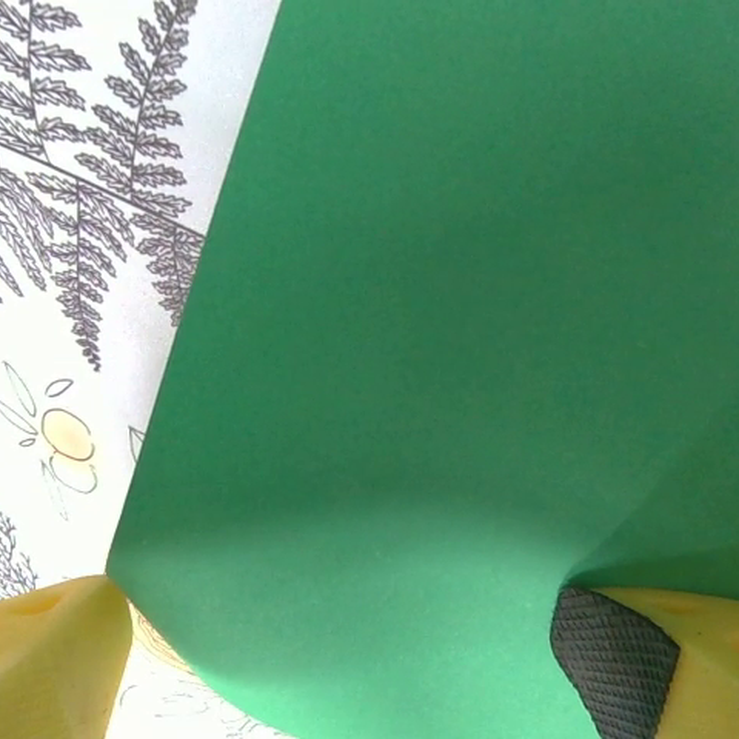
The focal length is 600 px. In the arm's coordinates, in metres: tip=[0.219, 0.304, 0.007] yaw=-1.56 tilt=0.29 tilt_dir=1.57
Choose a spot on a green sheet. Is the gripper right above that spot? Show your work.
Green sheet: at (508, 345)
Spot straight below the gripper: (362, 595)
Gap right in the image: about 0.018 m
Gap up in the image: about 0.043 m
Image right, in the arm's axes = (cos(yaw), sin(yaw)) = (cos(-1.56), sin(-1.56)) = (0.011, -1.000)
Image up, in the arm's axes = (-sin(yaw), cos(yaw)) = (1.000, 0.011)
Move = gap right * image right + gap up * image up = 0.018 * (0.011, -1.000) + 0.043 * (1.000, 0.011) = (0.043, -0.018) m
Target = tip + move = (0.219, 0.304) + (0.043, -0.018) = (0.262, 0.286) m
Length of the move = sqrt(0.043^2 + (-0.018)^2) = 0.047 m
Lined up (within 0.02 m)? 0.047 >= 0.02, so no
